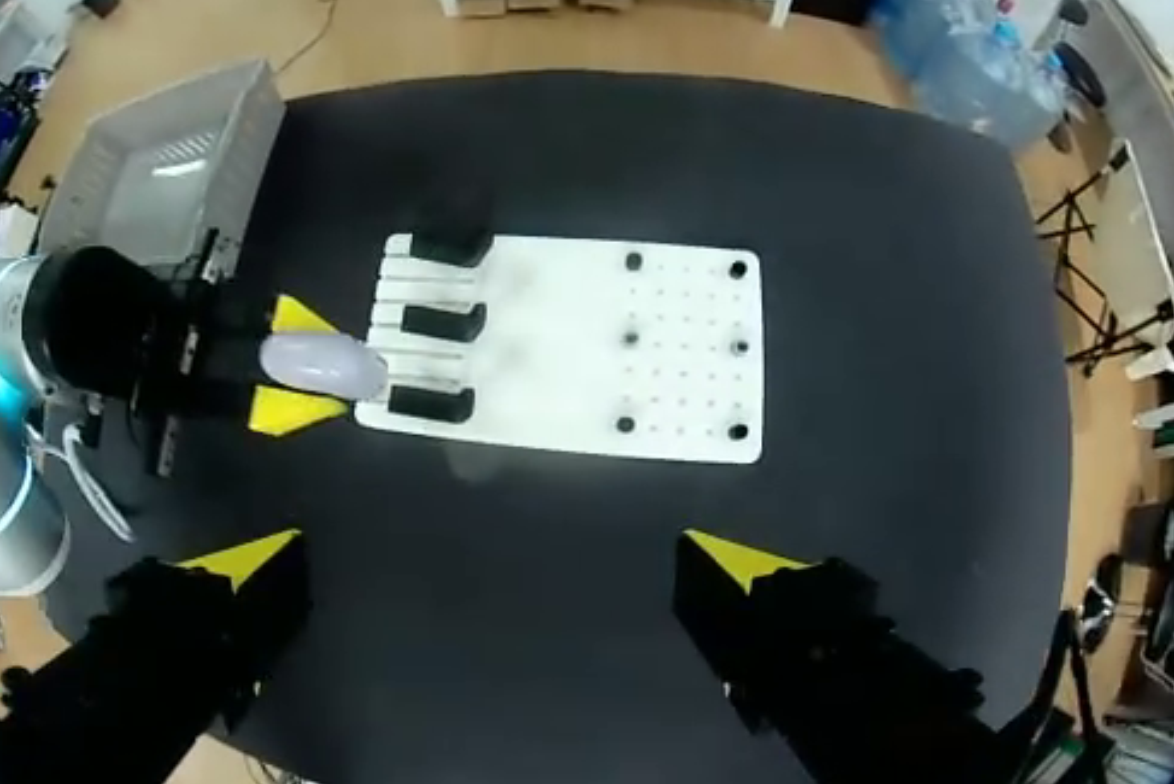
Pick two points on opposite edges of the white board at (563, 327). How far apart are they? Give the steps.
True size ≈ 15.8 cm
Endpoints: (556, 450), (569, 239)
Size in the image = √((569 − 556)² + (450 − 239)²) = 211 px
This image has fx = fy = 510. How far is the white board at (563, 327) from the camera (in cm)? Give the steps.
Distance = focal length × true size / size in the image = 510 × 15.8 / 211 = 38.2 cm
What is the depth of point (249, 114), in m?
0.409
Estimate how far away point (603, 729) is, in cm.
29.5
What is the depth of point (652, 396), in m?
0.342
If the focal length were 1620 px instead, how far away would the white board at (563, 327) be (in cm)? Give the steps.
Distance = focal length × true size / size in the image = 1620 × 15.8 / 211 = 121.3 cm
